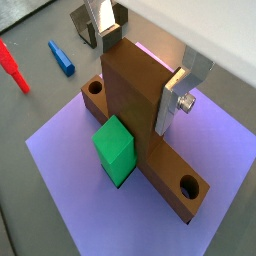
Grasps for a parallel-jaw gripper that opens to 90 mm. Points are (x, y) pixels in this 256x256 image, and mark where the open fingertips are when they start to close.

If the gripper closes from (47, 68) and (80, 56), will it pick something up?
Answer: Yes

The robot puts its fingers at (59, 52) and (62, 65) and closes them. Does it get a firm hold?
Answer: No

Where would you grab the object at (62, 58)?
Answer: [[53, 64], [68, 53]]

